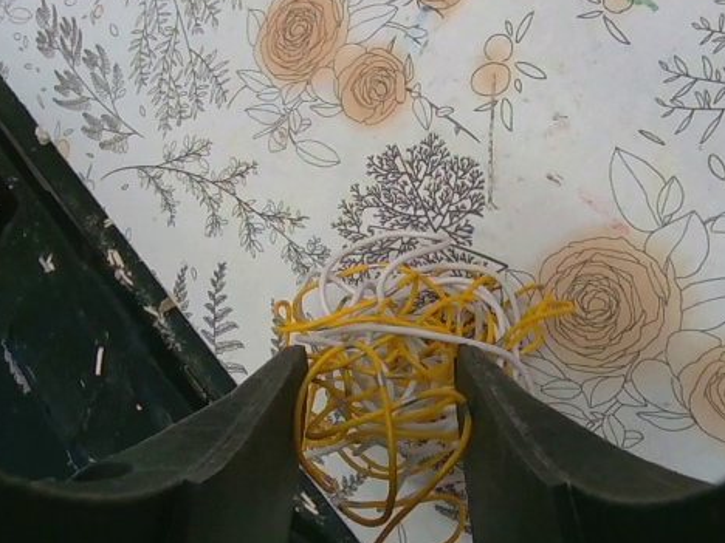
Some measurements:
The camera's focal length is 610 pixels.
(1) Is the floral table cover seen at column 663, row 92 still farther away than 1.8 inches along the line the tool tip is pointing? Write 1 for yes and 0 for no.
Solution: 1
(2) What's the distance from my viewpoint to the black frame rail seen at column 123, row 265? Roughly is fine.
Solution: 11 inches
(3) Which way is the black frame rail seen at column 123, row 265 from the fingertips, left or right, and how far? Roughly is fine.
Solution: Left by 5 inches
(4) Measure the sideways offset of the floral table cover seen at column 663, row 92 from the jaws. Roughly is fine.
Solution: Right by 3 inches
